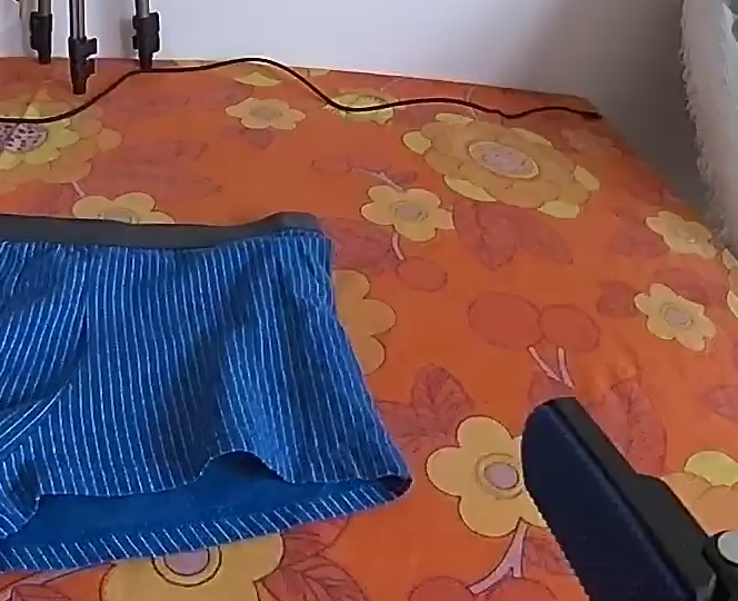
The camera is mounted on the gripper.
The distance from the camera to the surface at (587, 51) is 71.6 cm.
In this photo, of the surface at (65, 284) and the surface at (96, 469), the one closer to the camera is the surface at (96, 469).
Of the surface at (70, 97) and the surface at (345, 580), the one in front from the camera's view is the surface at (345, 580).
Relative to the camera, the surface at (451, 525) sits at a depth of 29.0 cm.
